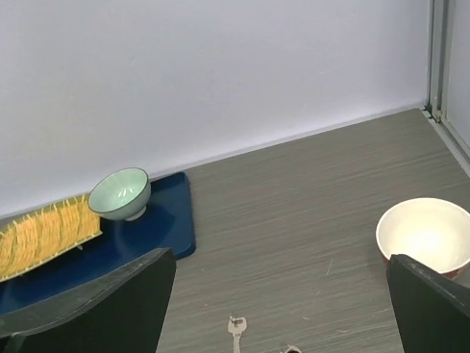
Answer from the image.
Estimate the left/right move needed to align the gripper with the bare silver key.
Left 0.058 meters
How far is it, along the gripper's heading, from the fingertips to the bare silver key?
About 0.120 meters
